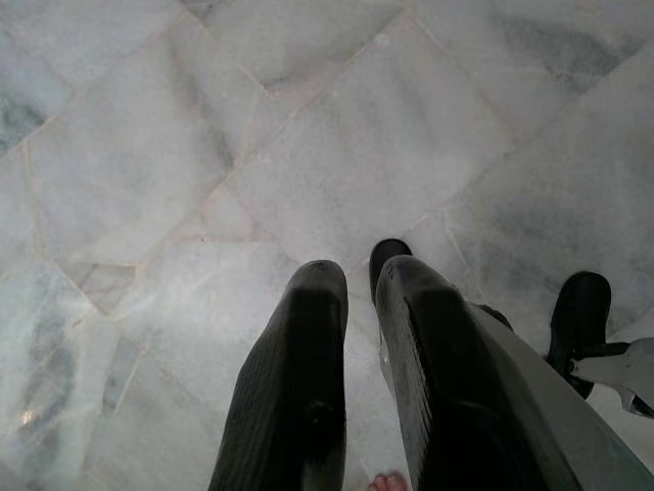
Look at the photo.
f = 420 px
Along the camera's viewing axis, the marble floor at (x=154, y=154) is 69 cm out.
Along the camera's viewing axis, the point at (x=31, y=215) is 71 cm out.
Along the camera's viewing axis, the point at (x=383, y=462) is 67 cm out.
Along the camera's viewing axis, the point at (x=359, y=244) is 66 cm out.
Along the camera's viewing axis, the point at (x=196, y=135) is 68 cm out.
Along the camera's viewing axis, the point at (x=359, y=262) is 66 cm out.
